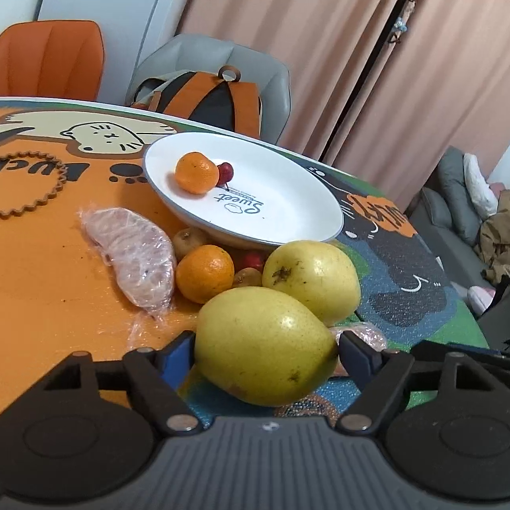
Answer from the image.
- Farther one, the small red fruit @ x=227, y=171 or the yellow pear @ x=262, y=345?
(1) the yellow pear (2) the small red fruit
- 2
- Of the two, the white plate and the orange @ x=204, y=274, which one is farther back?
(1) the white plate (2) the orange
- 1
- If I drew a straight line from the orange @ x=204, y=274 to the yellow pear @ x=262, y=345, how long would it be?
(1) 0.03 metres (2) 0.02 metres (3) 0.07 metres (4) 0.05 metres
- 3
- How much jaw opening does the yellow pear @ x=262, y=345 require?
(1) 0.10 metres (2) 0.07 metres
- 2
